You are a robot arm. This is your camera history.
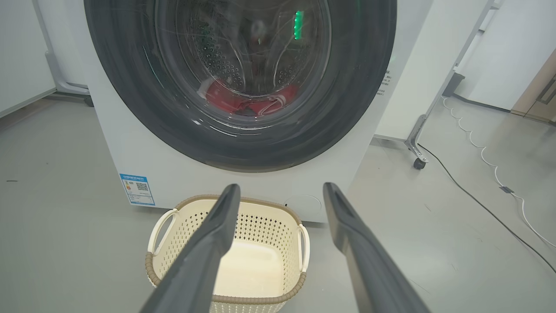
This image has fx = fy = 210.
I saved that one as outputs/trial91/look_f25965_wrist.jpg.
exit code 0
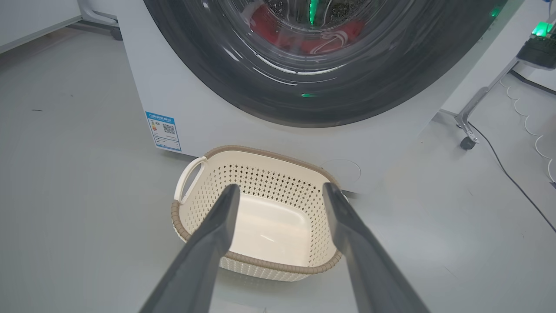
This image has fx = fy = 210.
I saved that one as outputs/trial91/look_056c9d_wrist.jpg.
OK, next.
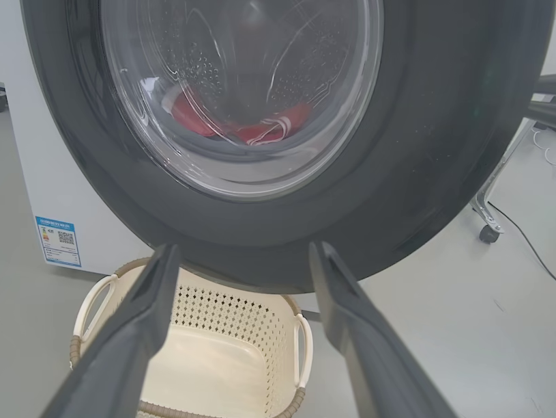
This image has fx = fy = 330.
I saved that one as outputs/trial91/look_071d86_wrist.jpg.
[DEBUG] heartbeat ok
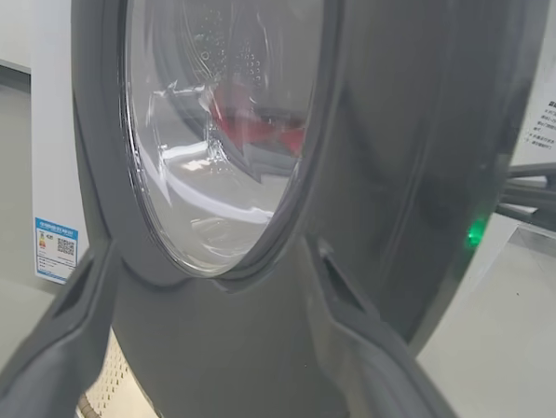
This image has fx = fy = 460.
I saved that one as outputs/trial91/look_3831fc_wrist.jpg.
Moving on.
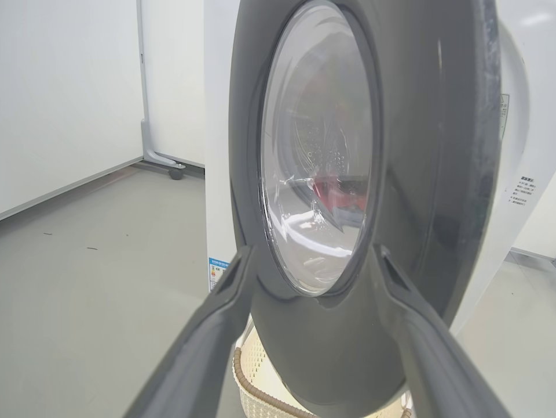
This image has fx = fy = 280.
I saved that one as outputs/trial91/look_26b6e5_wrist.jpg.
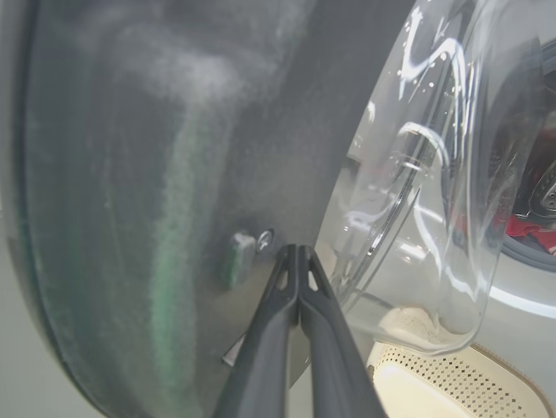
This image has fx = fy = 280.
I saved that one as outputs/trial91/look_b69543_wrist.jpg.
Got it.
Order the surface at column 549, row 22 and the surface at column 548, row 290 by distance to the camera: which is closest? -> the surface at column 549, row 22
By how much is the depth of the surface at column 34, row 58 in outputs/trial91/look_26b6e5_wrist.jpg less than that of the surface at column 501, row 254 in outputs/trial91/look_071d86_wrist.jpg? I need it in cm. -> 28.5 centimeters
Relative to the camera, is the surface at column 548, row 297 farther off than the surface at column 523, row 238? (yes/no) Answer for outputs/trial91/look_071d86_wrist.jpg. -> no
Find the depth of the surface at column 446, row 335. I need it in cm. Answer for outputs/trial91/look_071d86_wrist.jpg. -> 75.5 centimeters
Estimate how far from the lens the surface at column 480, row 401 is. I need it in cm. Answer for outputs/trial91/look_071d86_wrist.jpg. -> 63.8 centimeters
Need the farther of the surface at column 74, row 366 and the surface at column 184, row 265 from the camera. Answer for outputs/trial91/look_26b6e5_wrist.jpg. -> the surface at column 184, row 265
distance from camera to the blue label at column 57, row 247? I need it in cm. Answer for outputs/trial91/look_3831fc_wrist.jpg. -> 62.4 centimeters
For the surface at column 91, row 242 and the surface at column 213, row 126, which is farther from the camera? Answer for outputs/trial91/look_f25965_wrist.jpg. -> the surface at column 91, row 242
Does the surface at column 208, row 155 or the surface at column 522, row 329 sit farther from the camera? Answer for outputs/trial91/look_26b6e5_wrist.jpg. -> the surface at column 522, row 329
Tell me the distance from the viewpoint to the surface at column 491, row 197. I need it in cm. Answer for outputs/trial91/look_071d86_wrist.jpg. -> 145.9 centimeters
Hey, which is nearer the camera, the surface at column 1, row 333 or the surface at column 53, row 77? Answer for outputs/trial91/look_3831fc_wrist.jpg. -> the surface at column 53, row 77
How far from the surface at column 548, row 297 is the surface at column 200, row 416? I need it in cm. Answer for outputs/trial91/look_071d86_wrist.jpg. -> 106.6 centimeters
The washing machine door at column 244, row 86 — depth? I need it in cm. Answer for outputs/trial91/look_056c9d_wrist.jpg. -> 35.9 centimeters
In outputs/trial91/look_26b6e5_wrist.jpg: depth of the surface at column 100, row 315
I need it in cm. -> 65.4 centimeters
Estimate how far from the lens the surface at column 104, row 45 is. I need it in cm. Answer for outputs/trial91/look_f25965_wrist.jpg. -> 32.4 centimeters
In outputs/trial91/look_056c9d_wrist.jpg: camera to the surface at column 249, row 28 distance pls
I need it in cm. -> 34.4 centimeters
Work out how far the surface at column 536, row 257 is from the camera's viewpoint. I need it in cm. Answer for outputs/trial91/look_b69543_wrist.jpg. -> 41.7 centimeters
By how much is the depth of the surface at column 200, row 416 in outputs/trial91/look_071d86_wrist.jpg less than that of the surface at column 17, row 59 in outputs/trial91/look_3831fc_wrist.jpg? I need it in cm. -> 76.2 centimeters
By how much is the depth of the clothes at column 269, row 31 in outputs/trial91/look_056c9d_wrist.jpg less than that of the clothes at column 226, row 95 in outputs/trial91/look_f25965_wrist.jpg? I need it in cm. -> 10.0 centimeters
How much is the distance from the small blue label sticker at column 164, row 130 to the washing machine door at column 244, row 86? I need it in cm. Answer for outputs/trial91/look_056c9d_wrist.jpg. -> 26.4 centimeters
